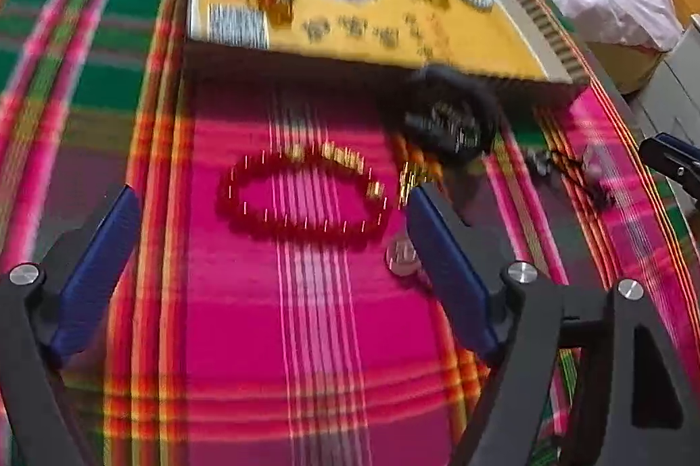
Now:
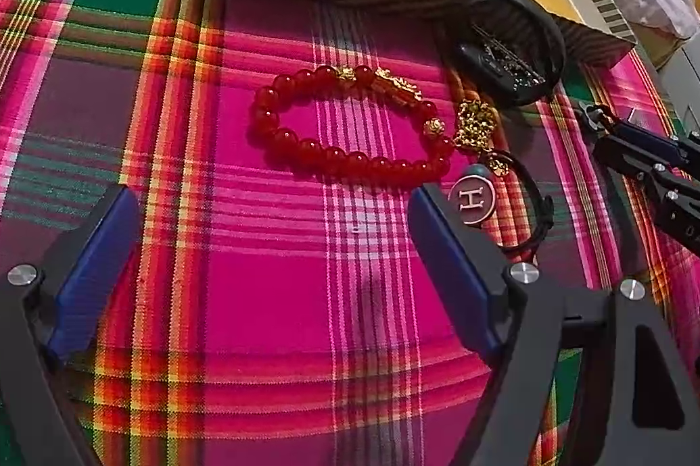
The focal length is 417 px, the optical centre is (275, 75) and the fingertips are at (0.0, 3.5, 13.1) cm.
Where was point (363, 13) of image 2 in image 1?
[316, 92]
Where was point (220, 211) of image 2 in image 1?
[195, 271]
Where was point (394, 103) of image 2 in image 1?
[341, 173]
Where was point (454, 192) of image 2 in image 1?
[392, 247]
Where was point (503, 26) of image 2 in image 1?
[441, 95]
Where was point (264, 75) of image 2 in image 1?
[228, 156]
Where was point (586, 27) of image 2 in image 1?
[531, 79]
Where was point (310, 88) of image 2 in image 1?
[266, 166]
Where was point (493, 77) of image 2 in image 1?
[434, 140]
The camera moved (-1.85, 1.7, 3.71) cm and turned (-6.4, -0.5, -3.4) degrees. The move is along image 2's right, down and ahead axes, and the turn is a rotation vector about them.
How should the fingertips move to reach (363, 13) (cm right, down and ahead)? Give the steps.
Same point in image 1: (316, 92)
Lens distortion: small
With the camera's turn undone = (316, 92) rotated by (6.4, 0.5, 3.4) degrees = (320, 48)
Parallax in x = 320 - 363 = -43 px
Pixels from centre = 320 - 275 = 45 px
Depth = (focal length * move right - pixels from centre * move ahead) / parallax = (417 * (-1.85) - 45 * 3.71) / (-43) = (-771.45 - 166.95) / (-43) = -938.4 / (-43) = 21.8 cm
Right of the camera = (x - centre x) * depth / focal length = (363 - 275) * 21.8 / 417 = 4.6 cm
Down from the camera = (y - centre y) * depth / focal length = (13 - 75) * 21.8 / 417 = -3.2 cm
Offset = (right, down, depth) - fingertips = (4.6, -3.2, 21.8) - (0.0, 3.5, 13.1) = (4.6, -6.7, 8.7) cm
Between the fingers? no
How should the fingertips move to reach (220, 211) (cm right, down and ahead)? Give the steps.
Same point in image 1: (195, 271)
Lens distortion: too large to triangulate
Estimated depth ≈ 12.9 cm
Right of the camera ≈ -1.8 cm
Down from the camera ≈ 4.4 cm
Offset = (right, down, depth) - fingertips = (-1.8, 4.4, 12.9) - (0.0, 3.5, 13.1) = (-1.8, 0.9, -0.2) cm
Between the fingers? yes
